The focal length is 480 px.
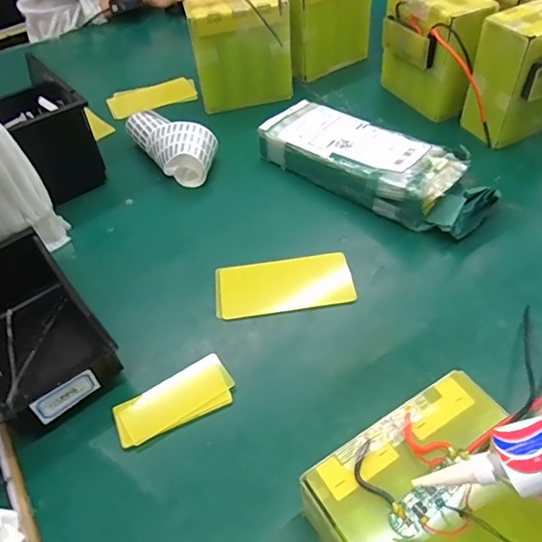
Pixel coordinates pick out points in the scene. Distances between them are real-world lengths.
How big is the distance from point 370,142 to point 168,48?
0.685 m

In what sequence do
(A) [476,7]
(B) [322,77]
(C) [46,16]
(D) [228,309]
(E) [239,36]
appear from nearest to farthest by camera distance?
1. (D) [228,309]
2. (A) [476,7]
3. (E) [239,36]
4. (B) [322,77]
5. (C) [46,16]

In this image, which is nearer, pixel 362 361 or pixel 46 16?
pixel 362 361

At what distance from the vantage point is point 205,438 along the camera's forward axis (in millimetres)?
403

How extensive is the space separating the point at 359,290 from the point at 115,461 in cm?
27.9

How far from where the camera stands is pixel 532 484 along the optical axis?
0.679 feet

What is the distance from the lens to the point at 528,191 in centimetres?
56.9

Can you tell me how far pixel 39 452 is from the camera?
0.412 metres

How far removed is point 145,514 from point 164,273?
0.837ft

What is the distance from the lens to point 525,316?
462mm

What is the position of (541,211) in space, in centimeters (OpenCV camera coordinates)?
(31.0, -6.9, 55.1)

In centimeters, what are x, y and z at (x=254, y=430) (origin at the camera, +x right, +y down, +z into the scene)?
(-1.3, 13.2, 39.8)

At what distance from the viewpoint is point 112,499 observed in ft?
1.228

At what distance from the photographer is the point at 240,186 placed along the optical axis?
63.7 centimetres

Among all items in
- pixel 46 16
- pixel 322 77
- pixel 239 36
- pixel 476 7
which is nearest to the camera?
pixel 476 7

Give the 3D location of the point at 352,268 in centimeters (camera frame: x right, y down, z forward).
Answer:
(8.9, -0.3, 52.5)

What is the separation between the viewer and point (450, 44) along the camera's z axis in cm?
59.7

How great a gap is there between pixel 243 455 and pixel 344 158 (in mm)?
357

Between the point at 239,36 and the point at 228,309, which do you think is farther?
the point at 239,36

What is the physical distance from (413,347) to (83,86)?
0.985 m

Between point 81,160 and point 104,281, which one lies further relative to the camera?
point 81,160

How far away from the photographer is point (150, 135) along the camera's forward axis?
0.644 m

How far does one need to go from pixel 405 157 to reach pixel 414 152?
15 millimetres
